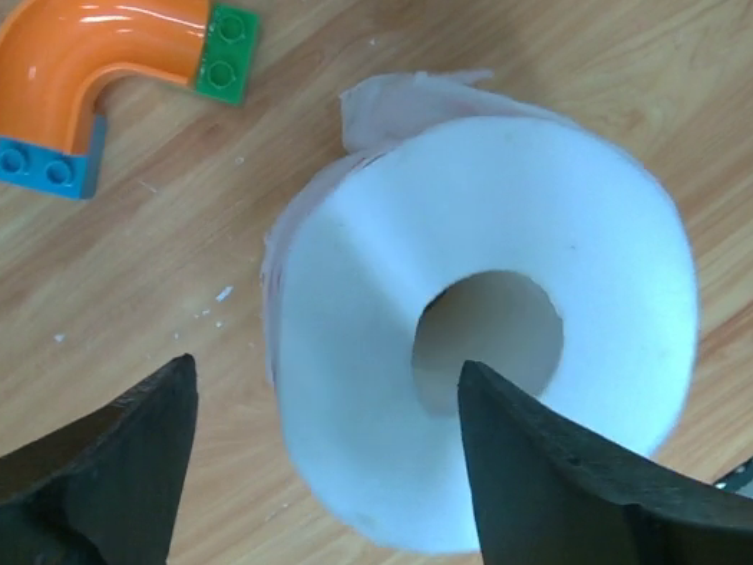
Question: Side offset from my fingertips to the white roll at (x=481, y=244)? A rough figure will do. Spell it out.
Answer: right: thirty-five millimetres

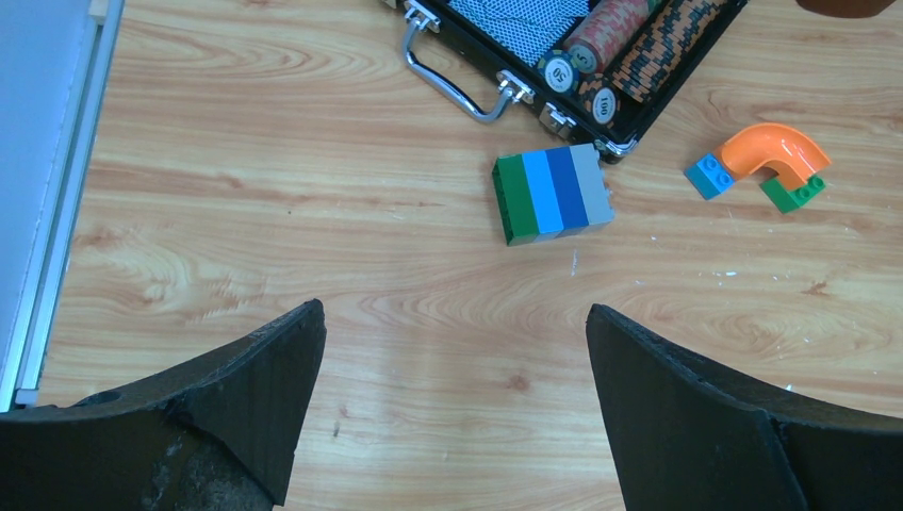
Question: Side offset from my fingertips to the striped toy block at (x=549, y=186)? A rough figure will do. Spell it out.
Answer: right: sixty-eight millimetres

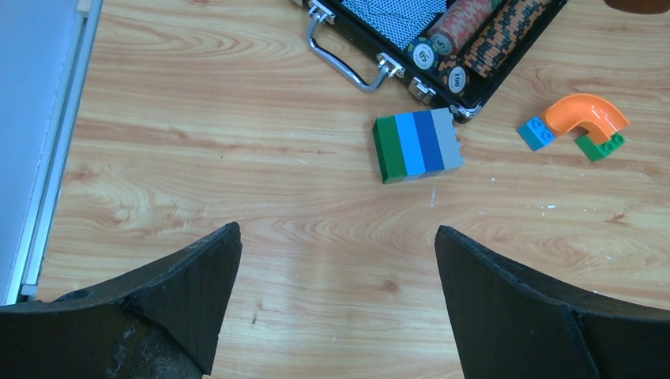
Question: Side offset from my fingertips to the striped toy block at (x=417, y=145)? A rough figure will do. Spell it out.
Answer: right: seventy-seven millimetres

